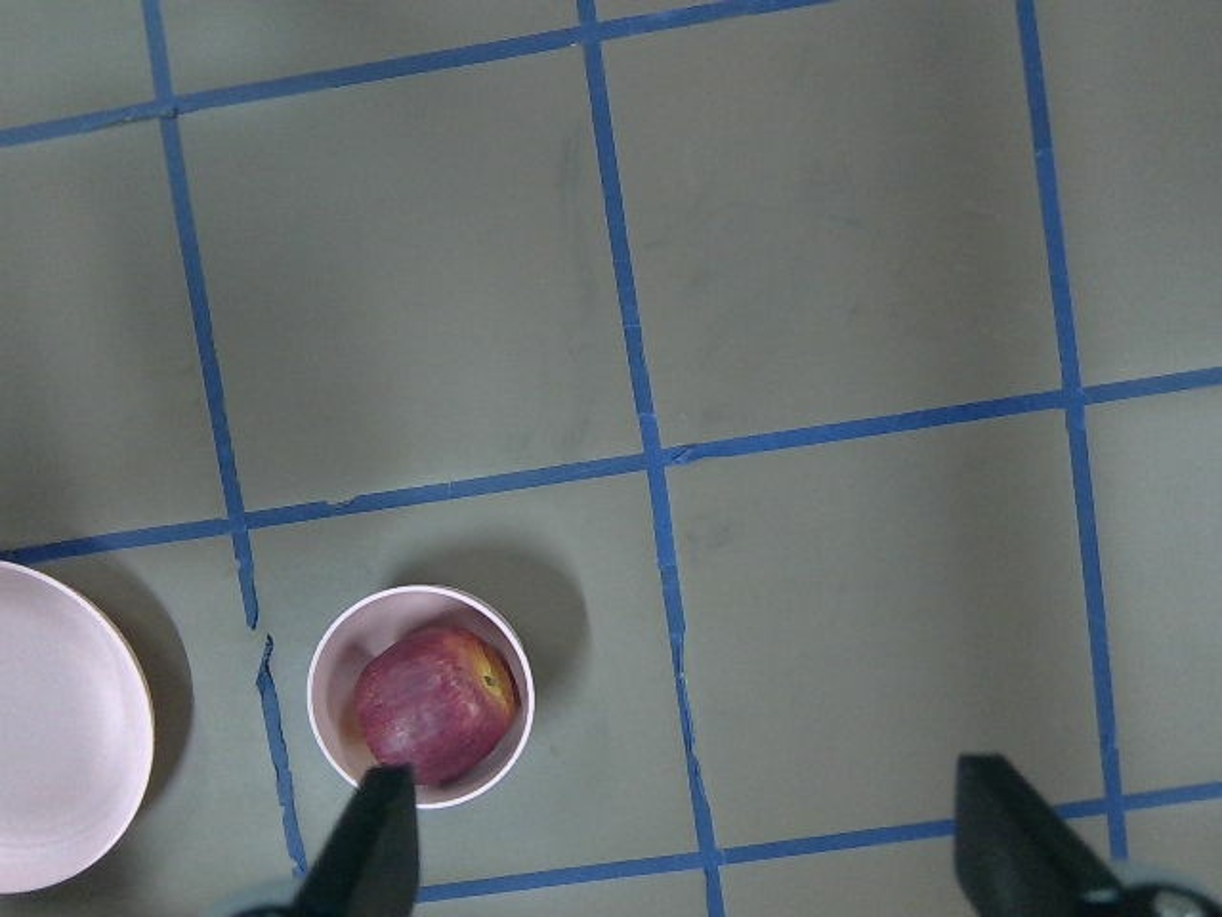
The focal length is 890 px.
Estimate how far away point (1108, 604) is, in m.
0.504
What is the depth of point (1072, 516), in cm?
50.1
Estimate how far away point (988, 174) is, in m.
0.487
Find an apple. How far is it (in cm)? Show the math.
Location: (440, 696)
Edges: (372, 751), (499, 655)
Apparent span = sqrt((499 - 372)^2 + (751 - 655)^2) = 159 px
Physical span ≈ 8.2 cm
Distance from the camera = focal length * physical span / apparent span = 890 * 8.2 / 159 = 45.9 cm
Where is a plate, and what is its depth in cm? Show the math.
Location: (73, 692)
Edges: (76, 593), (76, 874)
Apparent span = 874 - 593 = 281 px
Physical span ≈ 16.5 cm
Distance from the camera = focal length * physical span / apparent span = 890 * 16.5 / 281 = 52.3 cm
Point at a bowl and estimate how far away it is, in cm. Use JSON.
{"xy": [388, 616], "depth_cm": 50.9}
